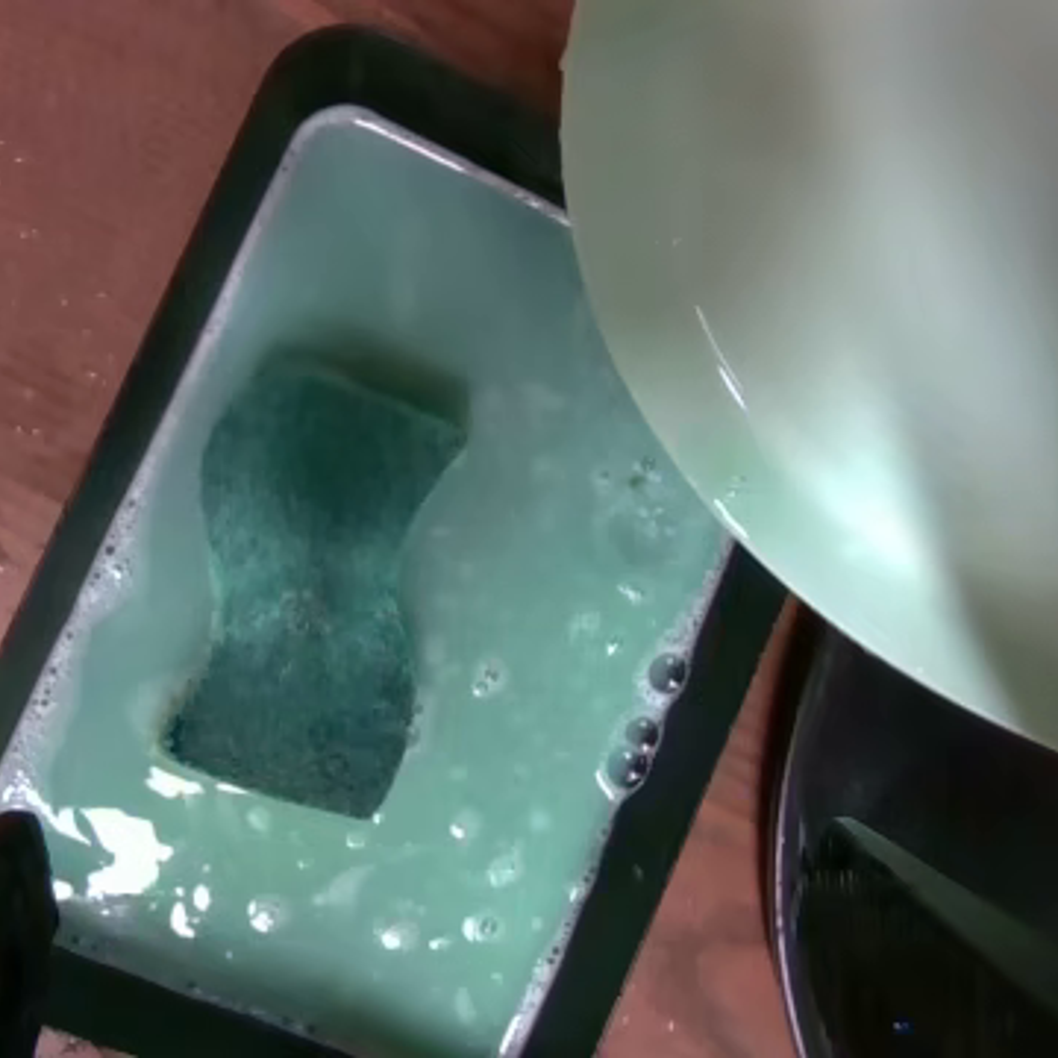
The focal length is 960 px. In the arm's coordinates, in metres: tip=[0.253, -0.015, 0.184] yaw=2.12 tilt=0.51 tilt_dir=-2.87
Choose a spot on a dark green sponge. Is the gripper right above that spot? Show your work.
Dark green sponge: at (318, 589)
Spot straight below the gripper: (321, 665)
Offset right in the image ≈ -0.001 m
Offset up in the image ≈ 0.022 m
Image right, in the arm's axes = (cos(yaw), sin(yaw)) = (cos(2.12), sin(2.12)) = (-0.522, 0.853)
Image up, in the arm's axes = (-sin(yaw), cos(yaw)) = (-0.853, -0.522)
Move = offset right · image right + offset up · image up = -0.001 · (-0.522, 0.853) + 0.022 · (-0.853, -0.522) = (-0.018, -0.012) m
Goal = tip + move = (0.253, -0.015) + (-0.018, -0.012) = (0.235, -0.027) m
Distance to move = √((-0.018)² + (-0.012)²) = 0.022 m
Lined up (within 0.02 m)? 0.022 ≥ 0.02, so no
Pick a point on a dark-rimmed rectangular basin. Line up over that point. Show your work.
Dark-rimmed rectangular basin: at (116, 559)
Spot straight below the gripper: (321, 665)
Offset right in the image ≈ -0.058 m
Offset up in the image ≈ 0.030 m
Image right, in the arm's axes = (cos(yaw), sin(yaw)) = (cos(2.12), sin(2.12)) = (-0.522, 0.853)
Image up, in the arm's axes = (-sin(yaw), cos(yaw)) = (-0.853, -0.522)
Move = offset right · image right + offset up · image up = -0.058 · (-0.522, 0.853) + 0.030 · (-0.853, -0.522) = (0.005, -0.065) m
Goal = tip + move = (0.253, -0.015) + (0.005, -0.065) = (0.258, -0.080) m
Distance to move = √(0.005² + (-0.065)²) = 0.065 m
Lined up before the move (within 0.02 m)? 0.065 ≥ 0.02, so no
